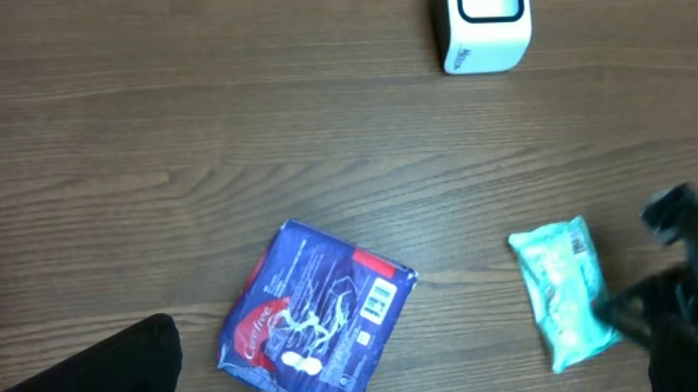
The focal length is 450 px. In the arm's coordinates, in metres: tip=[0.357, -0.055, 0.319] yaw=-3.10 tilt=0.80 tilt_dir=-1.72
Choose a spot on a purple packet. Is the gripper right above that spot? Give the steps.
Purple packet: pixel (315, 312)
Going straight down, the gripper lands at: (339, 335)
Offset right in the image ≈ -0.019 m
Offset up in the image ≈ 0.017 m
Image right, in the arm's axes = (cos(yaw), sin(yaw)) = (cos(-3.10), sin(-3.10)) = (-0.999, -0.042)
Image up, in the arm's axes = (-sin(yaw), cos(yaw)) = (0.042, -0.999)
Move = offset right · image right + offset up · image up = -0.019 · (-0.999, -0.042) + 0.017 · (0.042, -0.999) = (0.020, -0.016) m
New position = tip + move = (0.357, -0.055) + (0.020, -0.016) = (0.377, -0.071) m
Length of the move = √(0.020² + (-0.016)²) = 0.026 m
Lined up (within 0.02 m)? 0.026 ≥ 0.02, so no
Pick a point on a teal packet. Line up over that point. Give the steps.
Teal packet: pixel (554, 250)
Going straight down, the gripper lands at: (339, 335)
Offset right in the image ≈ 0.210 m
Offset up in the image ≈ 0.082 m
Image right, in the arm's axes = (cos(yaw), sin(yaw)) = (cos(-3.10), sin(-3.10)) = (-0.999, -0.042)
Image up, in the arm's axes = (-sin(yaw), cos(yaw)) = (0.042, -0.999)
Move = offset right · image right + offset up · image up = 0.210 · (-0.999, -0.042) + 0.082 · (0.042, -0.999) = (-0.206, -0.091) m
New position = tip + move = (0.357, -0.055) + (-0.206, -0.091) = (0.151, -0.146) m
Length of the move = √((-0.206)² + (-0.091)²) = 0.225 m
Lined up already (within 0.02 m)? 0.225 ≥ 0.02, so no
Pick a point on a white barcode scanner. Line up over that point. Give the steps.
White barcode scanner: pixel (481, 9)
Going straight down, the gripper lands at: (339, 335)
Offset right in the image ≈ 0.122 m
Offset up in the image ≈ 0.311 m
Image right, in the arm's axes = (cos(yaw), sin(yaw)) = (cos(-3.10), sin(-3.10)) = (-0.999, -0.042)
Image up, in the arm's axes = (-sin(yaw), cos(yaw)) = (0.042, -0.999)
Move = offset right · image right + offset up · image up = 0.122 · (-0.999, -0.042) + 0.311 · (0.042, -0.999) = (-0.109, -0.316) m
New position = tip + move = (0.357, -0.055) + (-0.109, -0.316) = (0.248, -0.371) m
Length of the move = √((-0.109)² + (-0.316)²) = 0.334 m
Lined up already (within 0.02 m)? 0.334 ≥ 0.02, so no
